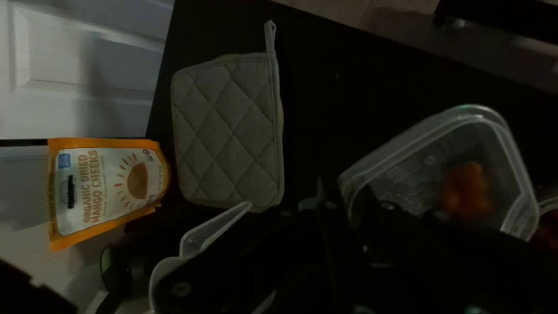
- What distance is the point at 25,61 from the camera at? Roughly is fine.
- It's roughly 0.87 m from the lens.
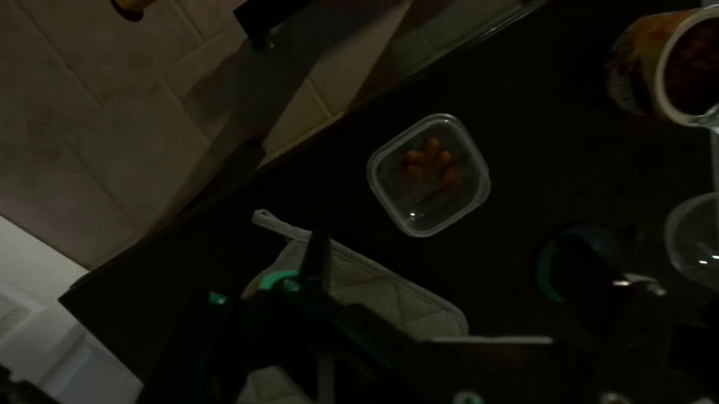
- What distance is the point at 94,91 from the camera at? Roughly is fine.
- It's roughly 1.14 m from the lens.
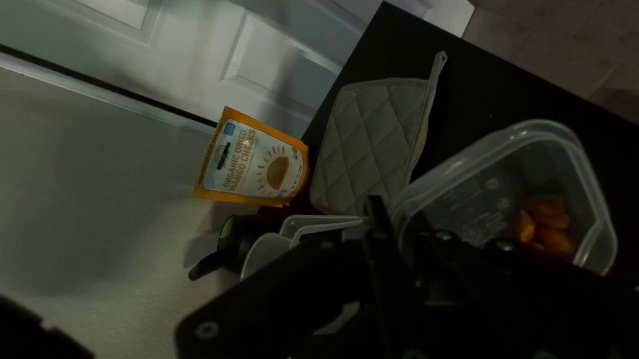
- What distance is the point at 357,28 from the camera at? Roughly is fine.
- It's roughly 1.32 m from the lens.
